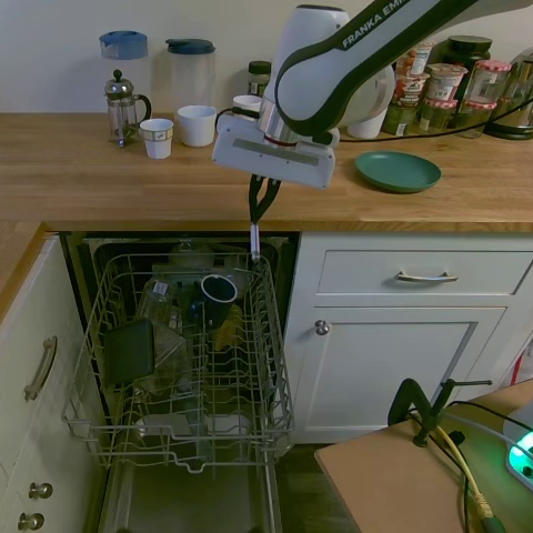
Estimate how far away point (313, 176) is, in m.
0.719
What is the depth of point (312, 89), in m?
0.503
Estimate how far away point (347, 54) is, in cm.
47.6
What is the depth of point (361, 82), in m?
0.484
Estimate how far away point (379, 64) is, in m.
0.463
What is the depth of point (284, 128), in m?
0.654
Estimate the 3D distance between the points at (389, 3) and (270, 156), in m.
0.294
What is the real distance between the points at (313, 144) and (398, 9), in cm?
24.9
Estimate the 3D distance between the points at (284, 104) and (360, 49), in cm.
10.1
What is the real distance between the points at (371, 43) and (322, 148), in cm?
22.9
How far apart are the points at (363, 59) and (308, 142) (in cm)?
20.6
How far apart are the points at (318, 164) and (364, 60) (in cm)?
24.9
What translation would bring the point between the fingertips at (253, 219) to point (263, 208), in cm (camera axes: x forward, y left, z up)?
-2.9, -1.4, 1.6
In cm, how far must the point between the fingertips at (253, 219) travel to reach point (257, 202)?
4.3
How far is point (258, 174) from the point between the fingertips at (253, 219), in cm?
9.4
